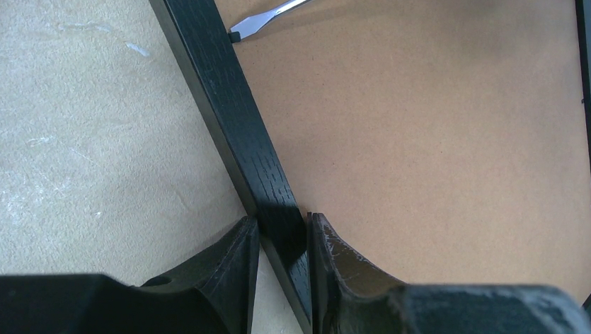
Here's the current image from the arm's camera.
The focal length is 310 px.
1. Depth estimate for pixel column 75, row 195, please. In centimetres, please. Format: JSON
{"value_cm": 12.4}
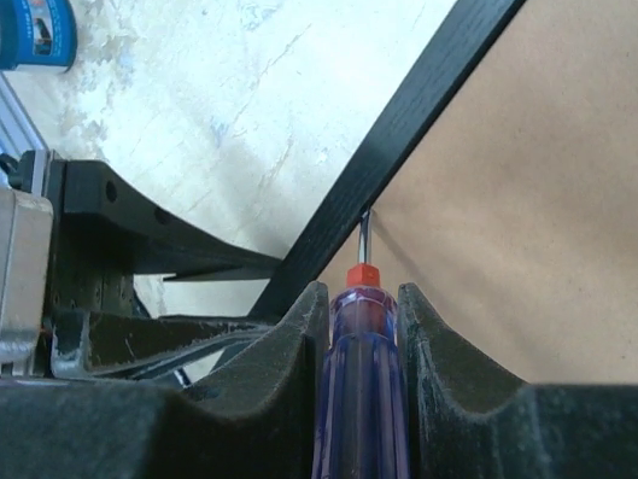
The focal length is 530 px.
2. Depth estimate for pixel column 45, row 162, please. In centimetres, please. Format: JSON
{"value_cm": 19.6}
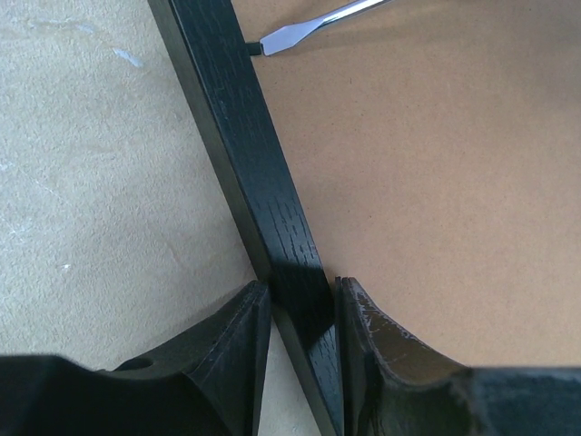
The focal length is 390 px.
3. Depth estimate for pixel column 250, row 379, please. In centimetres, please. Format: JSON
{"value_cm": 10.0}
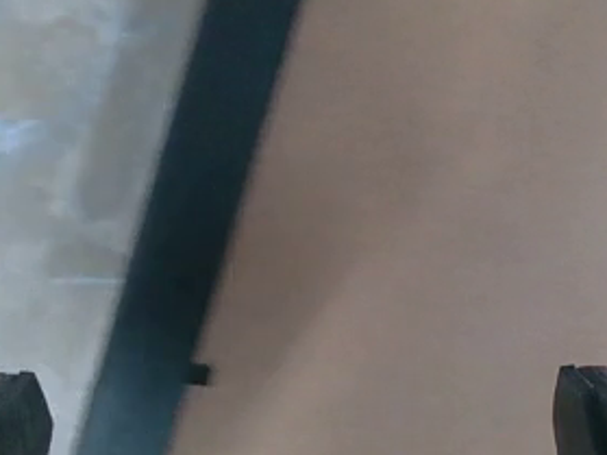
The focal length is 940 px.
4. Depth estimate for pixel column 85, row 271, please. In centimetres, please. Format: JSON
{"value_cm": 21.1}
